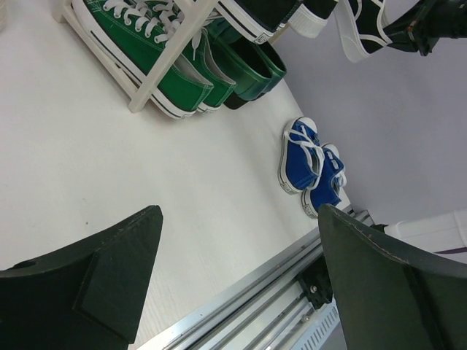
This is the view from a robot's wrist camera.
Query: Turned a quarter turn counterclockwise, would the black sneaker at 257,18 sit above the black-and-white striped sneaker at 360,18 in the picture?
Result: no
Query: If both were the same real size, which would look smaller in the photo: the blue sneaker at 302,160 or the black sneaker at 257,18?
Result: the blue sneaker
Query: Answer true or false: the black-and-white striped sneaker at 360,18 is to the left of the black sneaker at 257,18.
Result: false
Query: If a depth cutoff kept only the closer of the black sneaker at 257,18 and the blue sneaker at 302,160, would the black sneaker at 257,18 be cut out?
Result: no
